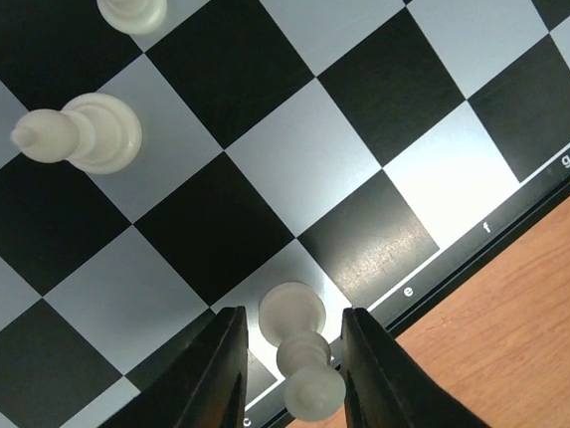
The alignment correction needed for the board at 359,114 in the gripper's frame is 0.7 inches to the right and 1.8 inches up.
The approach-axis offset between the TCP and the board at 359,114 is 1.4 inches.
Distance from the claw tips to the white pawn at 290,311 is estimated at 0.3 inches.
